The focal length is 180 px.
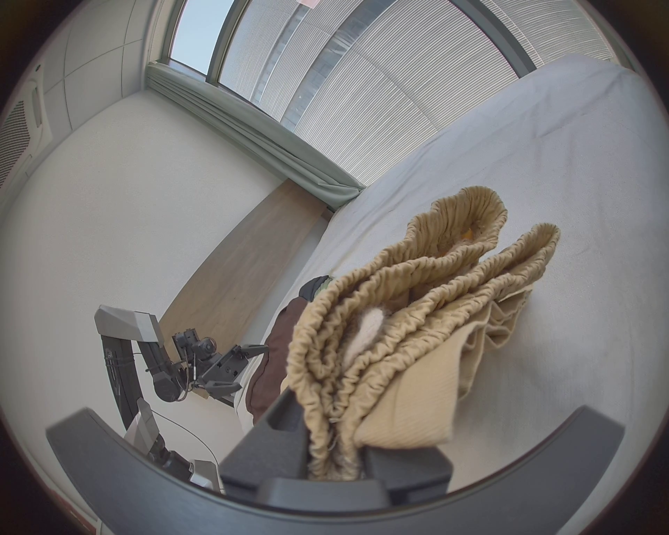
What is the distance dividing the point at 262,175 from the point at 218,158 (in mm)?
368

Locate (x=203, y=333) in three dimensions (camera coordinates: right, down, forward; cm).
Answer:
(-63.4, 31.7, 73.7)

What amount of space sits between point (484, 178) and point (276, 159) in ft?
4.165

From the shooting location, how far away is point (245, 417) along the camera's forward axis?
0.483 metres

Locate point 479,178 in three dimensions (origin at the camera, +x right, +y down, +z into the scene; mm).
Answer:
(324, -200, 306)

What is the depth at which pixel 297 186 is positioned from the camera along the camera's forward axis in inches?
52.22

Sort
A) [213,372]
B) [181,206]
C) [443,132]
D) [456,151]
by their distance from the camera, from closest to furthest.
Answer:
[213,372] → [456,151] → [443,132] → [181,206]

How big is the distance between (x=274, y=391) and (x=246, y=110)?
1.572m

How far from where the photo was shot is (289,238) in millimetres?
1166

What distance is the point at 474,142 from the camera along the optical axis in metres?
0.394

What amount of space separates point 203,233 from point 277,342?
0.826m

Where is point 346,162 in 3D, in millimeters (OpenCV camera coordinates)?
(88, -733, 1141)

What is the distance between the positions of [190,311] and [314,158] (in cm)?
118.9

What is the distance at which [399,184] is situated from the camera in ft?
2.260

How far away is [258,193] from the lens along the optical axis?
3.849 feet

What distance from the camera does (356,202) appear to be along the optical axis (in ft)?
3.540

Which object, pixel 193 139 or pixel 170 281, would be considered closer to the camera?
pixel 170 281

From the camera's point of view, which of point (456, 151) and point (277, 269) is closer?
point (456, 151)

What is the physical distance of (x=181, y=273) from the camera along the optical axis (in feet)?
2.551

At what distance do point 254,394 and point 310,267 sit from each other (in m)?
0.629

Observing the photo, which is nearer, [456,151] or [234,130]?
[456,151]

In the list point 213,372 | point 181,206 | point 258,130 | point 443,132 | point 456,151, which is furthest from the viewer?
point 258,130

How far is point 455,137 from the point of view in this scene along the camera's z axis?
526mm
